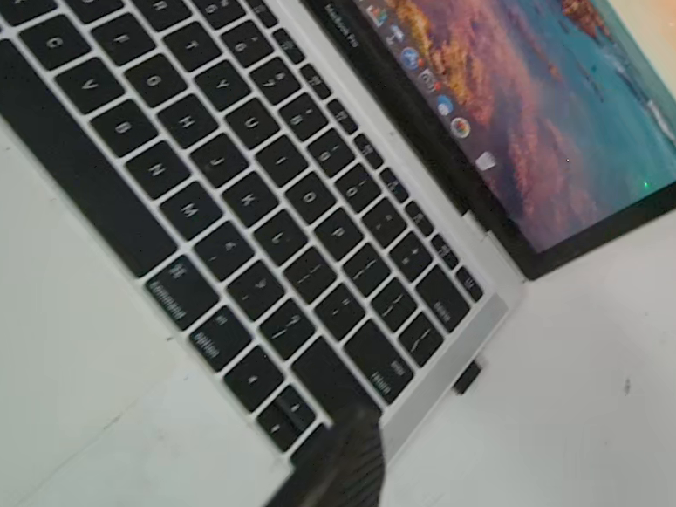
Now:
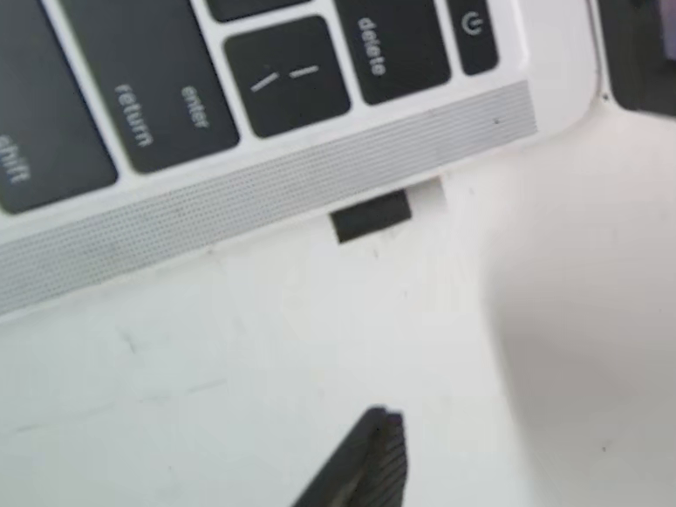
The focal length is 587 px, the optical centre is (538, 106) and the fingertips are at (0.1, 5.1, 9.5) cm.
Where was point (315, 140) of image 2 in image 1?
[438, 357]
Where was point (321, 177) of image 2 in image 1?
[445, 372]
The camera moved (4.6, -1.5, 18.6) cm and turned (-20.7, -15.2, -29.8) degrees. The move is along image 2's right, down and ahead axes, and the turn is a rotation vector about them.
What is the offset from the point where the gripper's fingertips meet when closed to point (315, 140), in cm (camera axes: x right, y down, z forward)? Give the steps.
In image 1: (438, 357)
Lens distortion: small, but non-square pixels can throw off triangulation
Estimated depth ≈ 10.7 cm
Right of the camera = (x - centre x) · depth / focal length = (315 - 538) · 10.7 / 587 = -4.1 cm
Down from the camera = (y - centre y) · depth / focal length = (140 - 106) · 10.7 / 587 = 0.6 cm
From the fingertips = (right, down, depth) - fingertips = (-4.1, 0.6, 10.7) - (0.1, 5.1, 9.5) = (-4.2, -4.5, 1.2) cm
Between the fingers? no
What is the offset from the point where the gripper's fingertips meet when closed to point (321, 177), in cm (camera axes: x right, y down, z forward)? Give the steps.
In image 1: (445, 372)
Lens distortion: small, but non-square pixels can throw off triangulation
Estimated depth ≈ 10.9 cm
Right of the camera = (x - centre x) · depth / focal length = (321 - 538) · 10.9 / 587 = -4.0 cm
Down from the camera = (y - centre y) · depth / focal length = (177 - 106) · 10.9 / 587 = 1.3 cm
From the fingertips = (right, down, depth) - fingertips = (-4.0, 1.3, 10.9) - (0.1, 5.1, 9.5) = (-4.1, -3.8, 1.4) cm
Between the fingers? no
